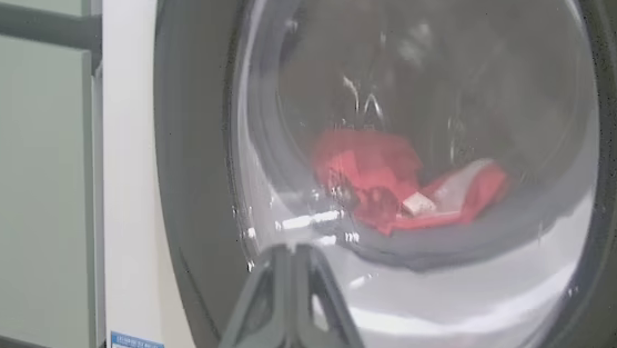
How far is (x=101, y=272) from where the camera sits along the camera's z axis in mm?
647

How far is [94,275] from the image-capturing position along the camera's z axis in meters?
0.643

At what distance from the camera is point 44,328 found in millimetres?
690

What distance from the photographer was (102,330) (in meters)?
0.688

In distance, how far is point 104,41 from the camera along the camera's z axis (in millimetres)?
531

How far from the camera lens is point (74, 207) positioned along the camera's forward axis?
2.016ft

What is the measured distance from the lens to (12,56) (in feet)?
1.849

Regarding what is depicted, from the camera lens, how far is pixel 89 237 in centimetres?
62.4

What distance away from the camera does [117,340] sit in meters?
0.660
